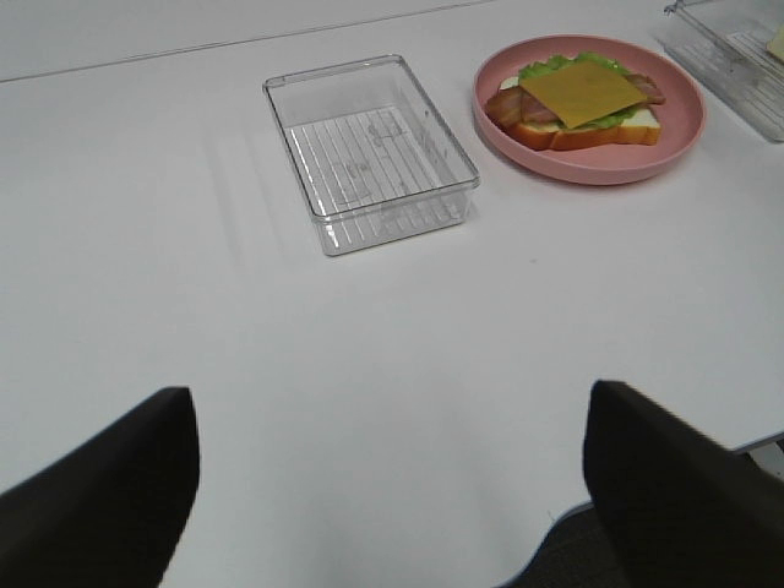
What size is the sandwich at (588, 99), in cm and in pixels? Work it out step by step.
Actual size: about 16.6 cm
Opposite edges: (485, 106), (663, 95)
Size in the image = sqrt((663 - 485)^2 + (106 - 95)^2) = 178 px
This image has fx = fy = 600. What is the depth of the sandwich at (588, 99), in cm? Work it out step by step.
Distance = focal length * actual size / size in the image = 600 * 16.6 / 178 = 56.0 cm
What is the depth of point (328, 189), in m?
0.52
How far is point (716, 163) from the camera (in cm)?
54.6
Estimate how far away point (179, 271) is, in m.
0.46
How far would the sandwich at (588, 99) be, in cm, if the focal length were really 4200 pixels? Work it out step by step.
Distance = focal length * actual size / size in the image = 4200 * 16.6 / 178 = 391.7 cm
